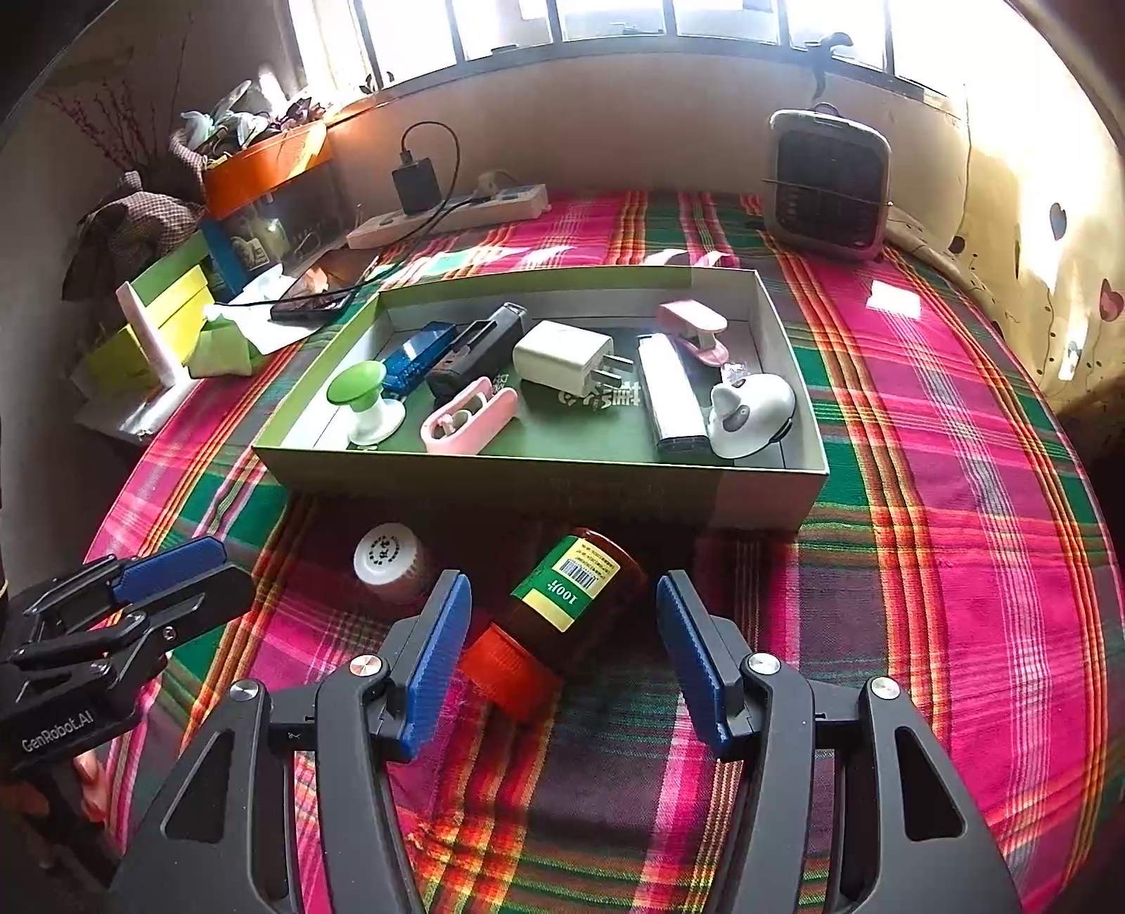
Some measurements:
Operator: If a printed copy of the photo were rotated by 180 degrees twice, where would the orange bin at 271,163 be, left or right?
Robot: Left
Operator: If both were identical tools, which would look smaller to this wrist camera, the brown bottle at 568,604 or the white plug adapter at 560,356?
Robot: The white plug adapter
